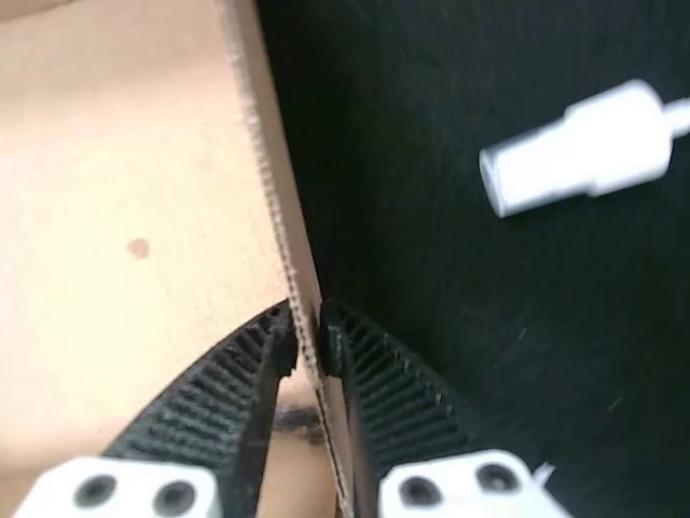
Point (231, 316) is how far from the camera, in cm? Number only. 16.1
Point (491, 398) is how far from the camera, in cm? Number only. 16.0
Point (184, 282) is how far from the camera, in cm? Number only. 15.9
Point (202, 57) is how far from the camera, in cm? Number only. 14.2
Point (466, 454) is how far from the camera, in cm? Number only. 8.4
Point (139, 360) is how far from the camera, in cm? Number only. 16.7
